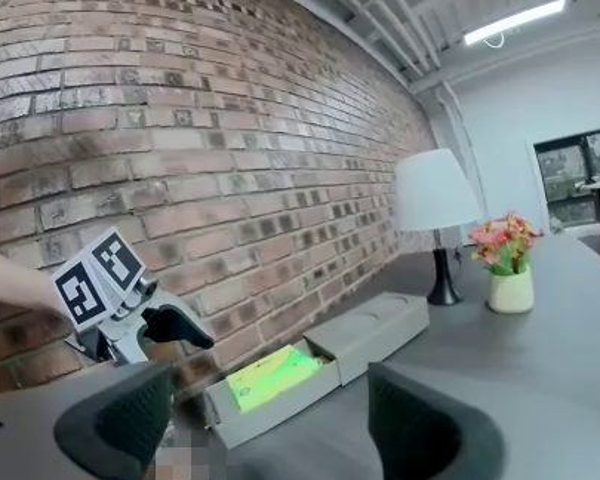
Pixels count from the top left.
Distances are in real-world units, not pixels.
how far apart the spot at (168, 177) and the spot at (412, 175) -> 53.0 centimetres
how far apart the spot at (354, 300) and the spot at (464, 279) -> 35.5 centimetres
how far apart the spot at (212, 105) and the spot at (221, 384) -> 64.4 centimetres
Camera-to-spot at (464, 279) range? -> 62.1 centimetres
Say which is nearer to the lens: the spot at (221, 384) or the spot at (212, 105). -> the spot at (221, 384)
Which of these two is further from the camera: the spot at (168, 177), the spot at (412, 175)? -> the spot at (412, 175)
Find the distance between the spot at (354, 300) and the camera. -> 73.2 centimetres
How far is the spot at (436, 322) from where the picture was taken? -> 44.9 centimetres
